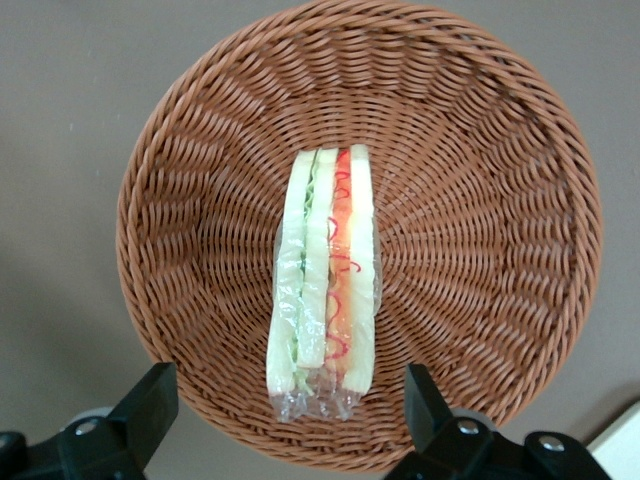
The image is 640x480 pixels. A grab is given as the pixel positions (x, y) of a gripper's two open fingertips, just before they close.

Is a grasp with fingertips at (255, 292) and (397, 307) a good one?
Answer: Yes

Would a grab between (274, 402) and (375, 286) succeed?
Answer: No

